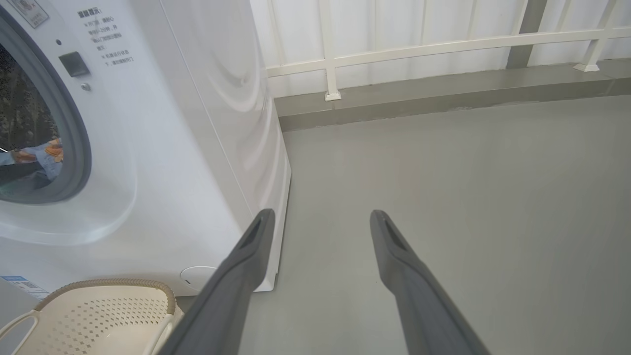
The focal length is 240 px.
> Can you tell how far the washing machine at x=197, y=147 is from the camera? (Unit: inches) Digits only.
11.2
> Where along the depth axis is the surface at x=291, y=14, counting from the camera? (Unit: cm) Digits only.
100.6
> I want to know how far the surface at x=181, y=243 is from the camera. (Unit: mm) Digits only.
400
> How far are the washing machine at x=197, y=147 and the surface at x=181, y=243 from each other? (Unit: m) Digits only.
0.195
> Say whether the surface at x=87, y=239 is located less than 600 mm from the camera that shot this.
yep
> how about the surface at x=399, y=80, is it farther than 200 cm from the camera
nope
